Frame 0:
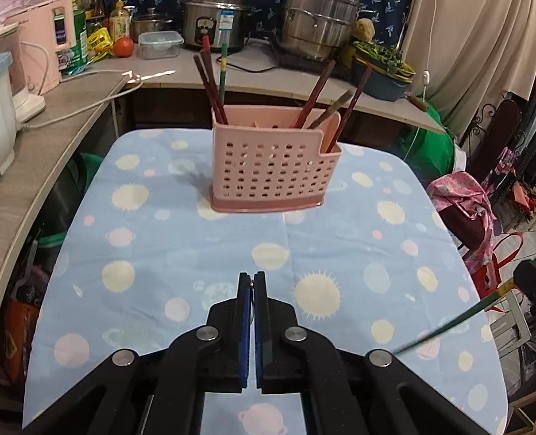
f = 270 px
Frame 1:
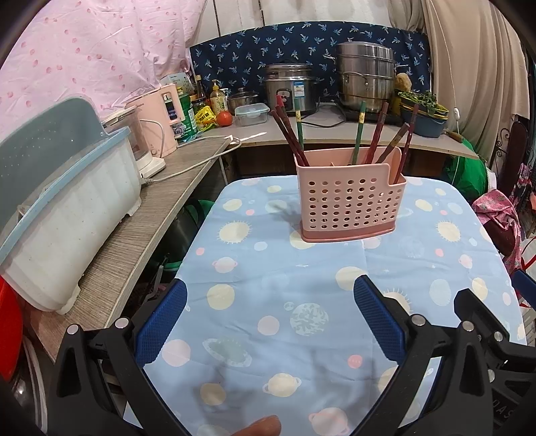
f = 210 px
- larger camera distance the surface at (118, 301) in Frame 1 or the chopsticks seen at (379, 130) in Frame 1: the chopsticks seen at (379, 130) in Frame 1
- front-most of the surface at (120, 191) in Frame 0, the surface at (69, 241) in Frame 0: the surface at (69, 241) in Frame 0
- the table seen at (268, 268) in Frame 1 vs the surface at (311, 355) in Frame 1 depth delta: 0.114 m
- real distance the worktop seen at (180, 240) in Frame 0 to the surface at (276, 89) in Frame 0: 0.521 m
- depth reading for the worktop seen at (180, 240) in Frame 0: 0.356 m
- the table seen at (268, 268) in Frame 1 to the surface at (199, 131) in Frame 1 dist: 0.720 m
